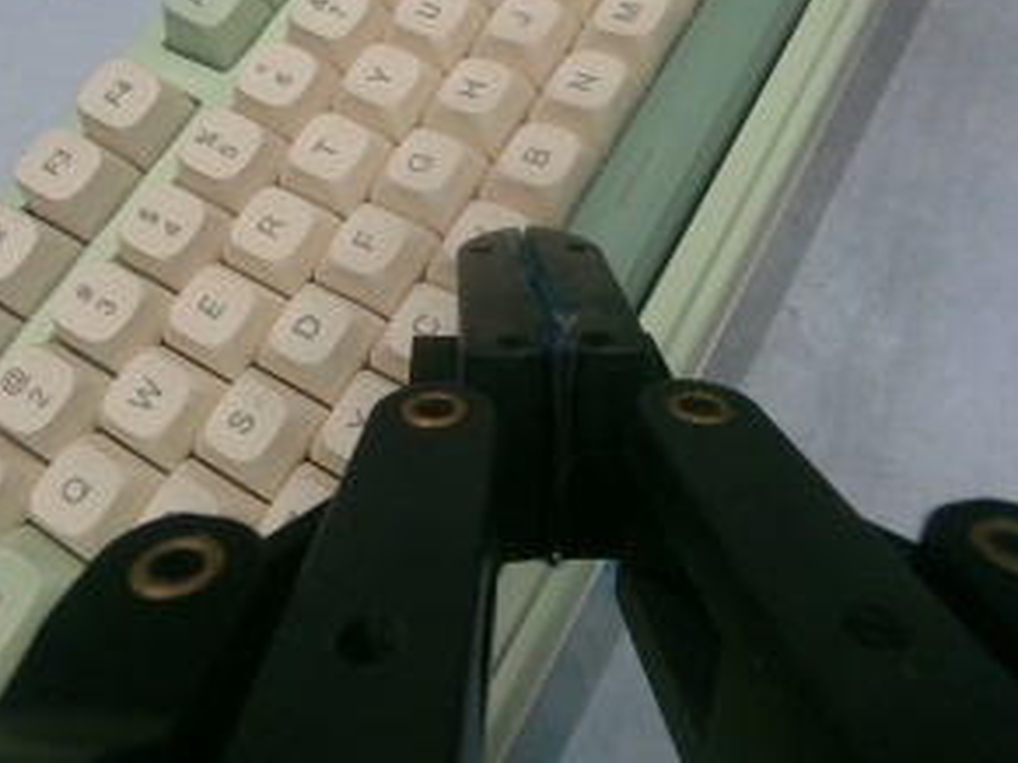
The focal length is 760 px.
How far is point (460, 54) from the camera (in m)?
0.16
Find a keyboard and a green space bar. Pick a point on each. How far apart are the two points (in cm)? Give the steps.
Keyboard: pixel (393, 89), depth ≈ 14.9 cm
Green space bar: pixel (659, 169), depth ≈ 13.2 cm
Gap across the image ≈ 5.2 cm
Depth gap = 14.9 - 13.2 = 1.7 cm
Total distance = √(gap across the image² + depth gap²) = √(5.2² + 1.7²) = 5.5 cm
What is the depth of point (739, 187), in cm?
13.7
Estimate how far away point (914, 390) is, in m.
0.14
